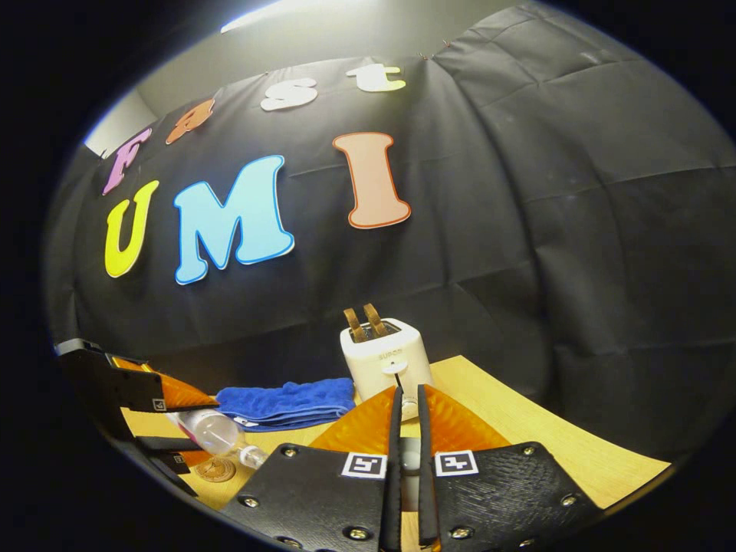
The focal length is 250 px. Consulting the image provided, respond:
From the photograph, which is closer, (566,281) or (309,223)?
(566,281)

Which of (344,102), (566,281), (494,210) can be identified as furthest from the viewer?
(344,102)

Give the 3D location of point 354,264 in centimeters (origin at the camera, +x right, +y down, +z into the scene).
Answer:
(-3.2, -2.9, 57.1)

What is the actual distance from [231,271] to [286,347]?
0.238 meters

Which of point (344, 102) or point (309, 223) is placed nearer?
point (309, 223)

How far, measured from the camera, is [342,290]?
1.845 ft

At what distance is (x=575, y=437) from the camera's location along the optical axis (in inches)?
5.93

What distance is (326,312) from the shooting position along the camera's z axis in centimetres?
55.0

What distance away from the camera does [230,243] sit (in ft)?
1.706

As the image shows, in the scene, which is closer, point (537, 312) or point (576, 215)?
point (576, 215)

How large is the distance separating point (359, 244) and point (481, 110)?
61.8 cm

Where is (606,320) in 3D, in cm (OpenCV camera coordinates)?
(43.5, 9.3, 28.7)

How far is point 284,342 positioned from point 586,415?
707 mm

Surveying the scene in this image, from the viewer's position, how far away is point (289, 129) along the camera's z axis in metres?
0.587

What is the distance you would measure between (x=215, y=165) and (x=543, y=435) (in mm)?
959

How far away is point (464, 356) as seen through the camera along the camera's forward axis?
0.562 m

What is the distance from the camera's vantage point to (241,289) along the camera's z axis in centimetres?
51.8

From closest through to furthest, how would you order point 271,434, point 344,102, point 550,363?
point 271,434 < point 550,363 < point 344,102

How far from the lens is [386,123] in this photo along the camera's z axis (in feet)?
2.046

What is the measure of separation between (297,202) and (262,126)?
36.7cm

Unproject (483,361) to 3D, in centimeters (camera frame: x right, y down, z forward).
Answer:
(28.9, 25.0, 54.2)

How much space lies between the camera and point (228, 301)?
1.682ft

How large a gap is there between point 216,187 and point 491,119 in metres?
0.802
